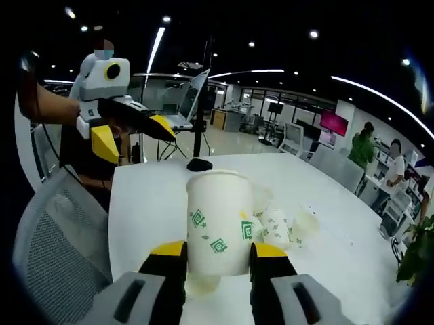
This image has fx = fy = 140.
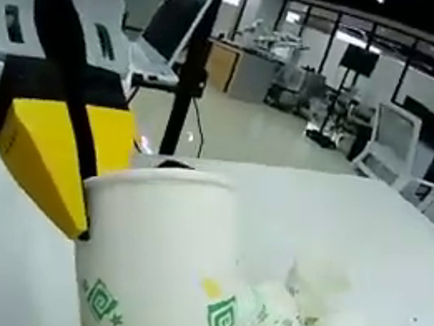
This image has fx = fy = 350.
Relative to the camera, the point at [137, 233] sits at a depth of 10.3 cm.
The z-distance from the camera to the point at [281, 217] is 62.4 cm.
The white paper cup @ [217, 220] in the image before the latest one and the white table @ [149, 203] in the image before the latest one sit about 31.6 cm from each other.
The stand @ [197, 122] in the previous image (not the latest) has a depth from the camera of 68.2 cm.
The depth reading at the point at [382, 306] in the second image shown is 48.0 cm.
